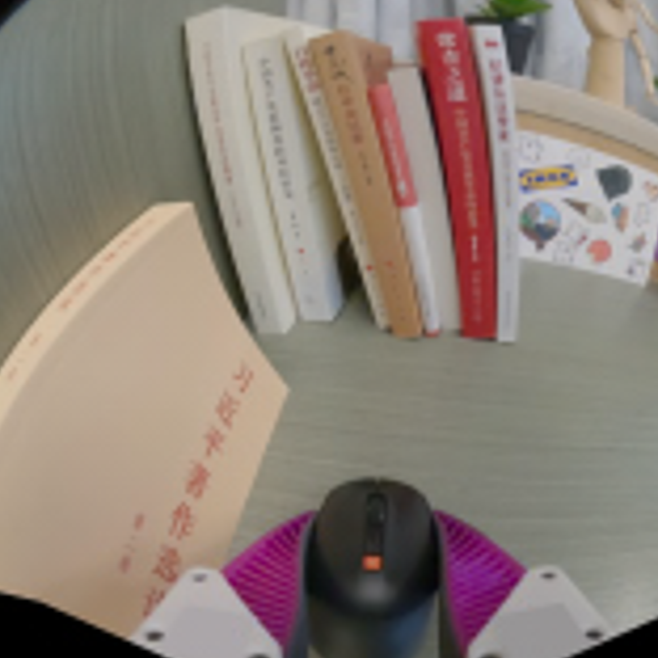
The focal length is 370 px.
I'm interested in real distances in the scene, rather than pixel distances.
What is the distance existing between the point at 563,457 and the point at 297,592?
200 millimetres

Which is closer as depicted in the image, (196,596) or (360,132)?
(196,596)

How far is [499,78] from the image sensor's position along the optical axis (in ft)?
0.517

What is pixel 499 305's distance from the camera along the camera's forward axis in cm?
25.8

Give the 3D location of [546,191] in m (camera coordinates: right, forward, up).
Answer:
(0.231, 0.335, 0.160)

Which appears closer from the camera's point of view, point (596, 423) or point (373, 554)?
point (373, 554)

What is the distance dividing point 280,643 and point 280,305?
0.827 ft

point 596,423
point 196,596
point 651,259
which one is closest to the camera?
point 196,596

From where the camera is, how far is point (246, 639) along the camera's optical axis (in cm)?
6.3

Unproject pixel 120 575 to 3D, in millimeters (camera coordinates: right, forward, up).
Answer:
(-95, 111, -100)

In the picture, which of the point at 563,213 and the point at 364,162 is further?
the point at 563,213

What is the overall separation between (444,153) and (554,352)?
7.35 inches

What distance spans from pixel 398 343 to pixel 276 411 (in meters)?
0.111

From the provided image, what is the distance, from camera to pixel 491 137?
184 millimetres

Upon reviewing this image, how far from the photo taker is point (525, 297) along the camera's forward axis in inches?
12.85

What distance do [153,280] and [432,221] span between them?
0.174m

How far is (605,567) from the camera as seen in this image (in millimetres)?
134

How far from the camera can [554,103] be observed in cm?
27.5

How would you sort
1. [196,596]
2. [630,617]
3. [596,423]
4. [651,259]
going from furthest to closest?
[651,259] > [596,423] > [630,617] > [196,596]

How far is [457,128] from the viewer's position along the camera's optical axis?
7.40 inches

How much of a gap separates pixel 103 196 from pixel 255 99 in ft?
0.372

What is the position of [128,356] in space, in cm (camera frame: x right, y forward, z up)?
(-8.7, 14.2, -0.9)

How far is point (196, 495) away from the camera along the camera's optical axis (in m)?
0.168
